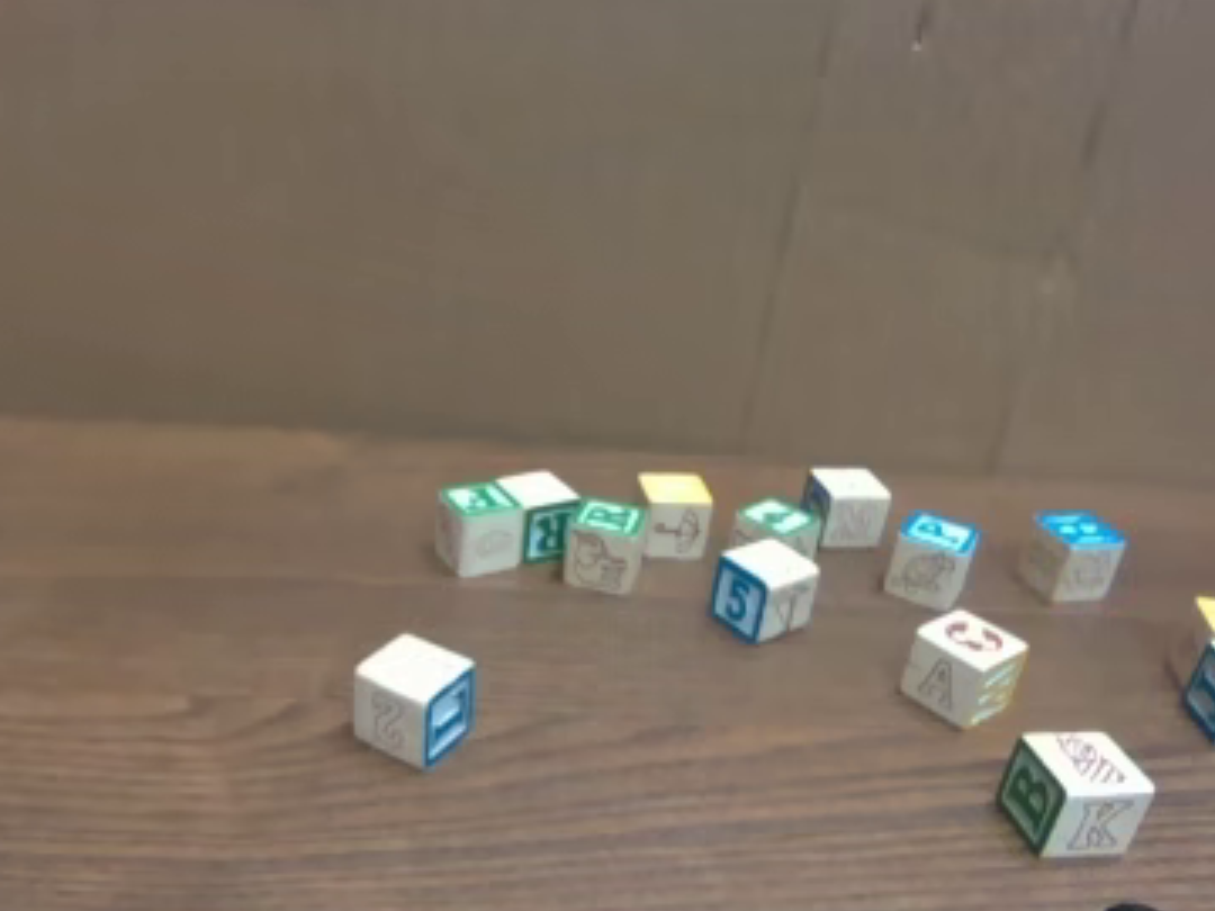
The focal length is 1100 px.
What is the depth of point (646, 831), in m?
0.355
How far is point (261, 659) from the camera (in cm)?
42.3
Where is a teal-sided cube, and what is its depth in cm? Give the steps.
Location: (545, 497)
Edges: (533, 475), (559, 555)
Size in pixels = sqrt((559 - 533)^2 + (555 - 475)^2) = 84 px
Actual size ≈ 3.8 cm
Distance = focal length * actual size / size in pixels = 1100 * 3.8 / 84 = 49.8 cm
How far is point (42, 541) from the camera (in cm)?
49.0
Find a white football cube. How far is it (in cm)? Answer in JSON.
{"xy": [845, 494], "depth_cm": 51.9}
